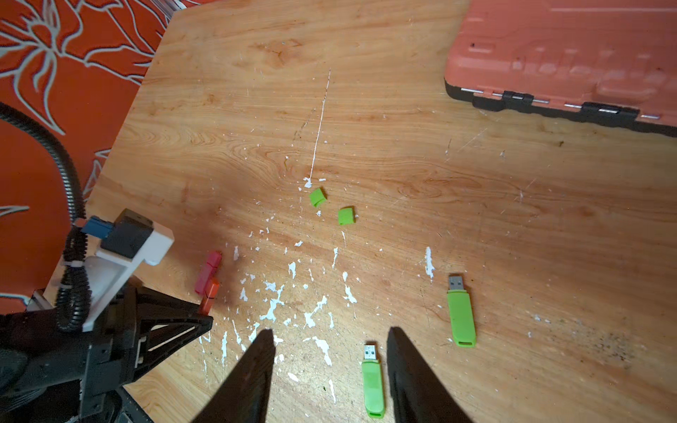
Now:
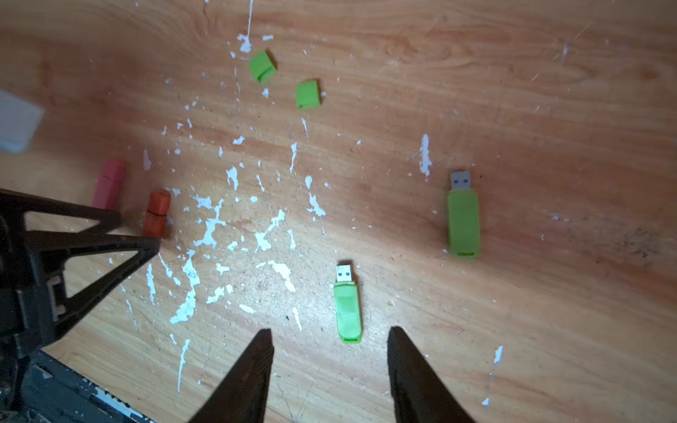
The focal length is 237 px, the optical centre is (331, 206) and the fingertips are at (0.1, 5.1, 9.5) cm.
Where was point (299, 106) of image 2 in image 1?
[340, 223]
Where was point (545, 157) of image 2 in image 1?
[520, 269]
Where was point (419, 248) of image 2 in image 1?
[429, 335]
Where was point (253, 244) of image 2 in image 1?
[302, 321]
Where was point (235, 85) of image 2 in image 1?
[299, 207]
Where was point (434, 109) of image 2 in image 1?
[433, 230]
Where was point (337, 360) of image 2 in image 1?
out of view
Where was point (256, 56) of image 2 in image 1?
[314, 190]
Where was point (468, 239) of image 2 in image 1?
[466, 330]
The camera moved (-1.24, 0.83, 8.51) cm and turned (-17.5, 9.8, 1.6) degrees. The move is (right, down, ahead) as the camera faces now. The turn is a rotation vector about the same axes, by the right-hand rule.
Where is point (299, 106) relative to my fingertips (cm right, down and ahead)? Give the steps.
Match in image 1: (340, 223)
Lens distortion: small, but non-square pixels can throw off triangulation
Estimated depth ≈ 19.1 cm
Right of the camera ≈ -2.5 cm
Down from the camera ≈ -7.5 cm
From the fingertips = (right, down, depth) - fingertips = (-2.5, -7.5, 19.1) - (0.1, 5.1, 9.5) = (-2.6, -12.6, 9.6) cm
Between the fingers? no
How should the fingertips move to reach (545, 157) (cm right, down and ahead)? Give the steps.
Match in image 1: (520, 269)
Lens distortion: small
With the camera's turn undone = (520, 269) rotated by (17.5, -9.8, -1.6) degrees = (458, 188)
Parallax in x = 458 - 545 = -87 px
Pixels from centre = 458 - 331 = 127 px
Depth = (focal length · move right - pixels from centre · move ahead) / parallax = (237 · (-1.24) - 127 · 8.51) / (-87) = (-293.88 - 1080.77) / (-87) = -1374.65 / (-87) = 15.8 cm
Right of the camera ≈ 14.3 cm
Down from the camera ≈ -3.0 cm
From the fingertips = (right, down, depth) - fingertips = (14.3, -3.0, 15.8) - (0.1, 5.1, 9.5) = (14.2, -8.1, 6.3) cm
Between the fingers? no
